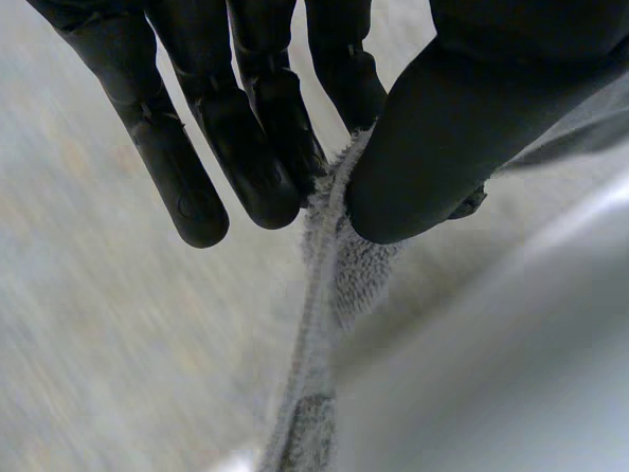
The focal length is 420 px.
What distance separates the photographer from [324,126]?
59.4 cm

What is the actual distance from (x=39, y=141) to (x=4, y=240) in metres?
0.126

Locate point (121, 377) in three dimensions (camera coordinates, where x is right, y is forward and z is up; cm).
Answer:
(-23.9, 51.7, -17.5)

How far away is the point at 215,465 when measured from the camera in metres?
0.538

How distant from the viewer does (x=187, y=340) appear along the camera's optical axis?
1.765 ft

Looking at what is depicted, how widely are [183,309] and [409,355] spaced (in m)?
0.305

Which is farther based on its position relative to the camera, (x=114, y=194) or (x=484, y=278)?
(x=484, y=278)

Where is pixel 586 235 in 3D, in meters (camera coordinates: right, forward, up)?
(0.406, 0.609, 0.001)

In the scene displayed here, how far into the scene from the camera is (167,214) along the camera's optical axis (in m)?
0.538

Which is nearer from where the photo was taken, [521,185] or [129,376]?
[129,376]

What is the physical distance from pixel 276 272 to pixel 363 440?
0.235 metres

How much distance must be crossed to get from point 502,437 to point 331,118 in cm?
44.4

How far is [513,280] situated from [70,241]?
594 mm

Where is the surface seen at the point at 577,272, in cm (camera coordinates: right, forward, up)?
(33.9, 52.6, -4.7)

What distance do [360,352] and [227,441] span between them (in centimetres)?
21.2

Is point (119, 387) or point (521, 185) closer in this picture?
point (119, 387)

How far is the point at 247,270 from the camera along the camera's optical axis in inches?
22.02

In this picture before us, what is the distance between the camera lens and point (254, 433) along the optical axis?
55.2cm

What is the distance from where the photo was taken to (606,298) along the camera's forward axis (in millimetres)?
448

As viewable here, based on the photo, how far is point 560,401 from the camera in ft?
1.164

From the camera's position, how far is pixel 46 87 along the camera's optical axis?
0.511 metres
